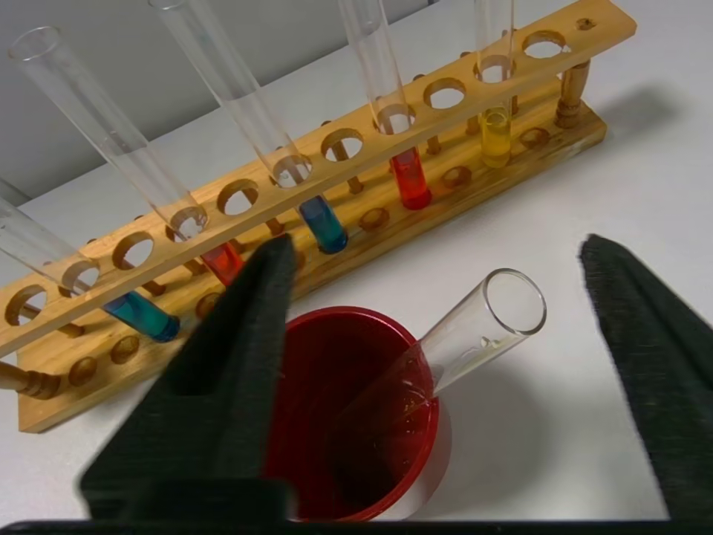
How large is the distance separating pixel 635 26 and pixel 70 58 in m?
0.26

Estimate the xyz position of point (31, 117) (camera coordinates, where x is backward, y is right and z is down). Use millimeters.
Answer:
(-400, -256, -119)

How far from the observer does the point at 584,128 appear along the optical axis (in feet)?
1.00

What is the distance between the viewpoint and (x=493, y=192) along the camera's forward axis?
30.8 cm

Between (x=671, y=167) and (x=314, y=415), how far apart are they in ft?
0.87

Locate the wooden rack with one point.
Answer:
(345,159)

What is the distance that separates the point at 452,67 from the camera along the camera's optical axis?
0.26 metres

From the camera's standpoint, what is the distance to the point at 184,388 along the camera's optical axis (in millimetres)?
82

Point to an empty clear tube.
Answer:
(478, 326)

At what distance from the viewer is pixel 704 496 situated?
0.07 metres

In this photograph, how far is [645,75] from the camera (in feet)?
1.08

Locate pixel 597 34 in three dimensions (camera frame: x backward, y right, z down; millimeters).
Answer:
(-242, 128, -124)

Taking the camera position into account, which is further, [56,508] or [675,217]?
[56,508]

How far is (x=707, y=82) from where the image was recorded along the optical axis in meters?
0.31

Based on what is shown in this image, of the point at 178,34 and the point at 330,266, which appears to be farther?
the point at 330,266

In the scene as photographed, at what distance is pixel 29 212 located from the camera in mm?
438

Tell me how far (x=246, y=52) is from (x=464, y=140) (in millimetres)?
211

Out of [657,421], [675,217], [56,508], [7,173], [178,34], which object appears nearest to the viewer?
[657,421]

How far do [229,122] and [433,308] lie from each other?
256mm

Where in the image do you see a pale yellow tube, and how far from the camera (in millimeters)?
(495, 137), 287 millimeters

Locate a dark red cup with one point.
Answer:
(345,415)
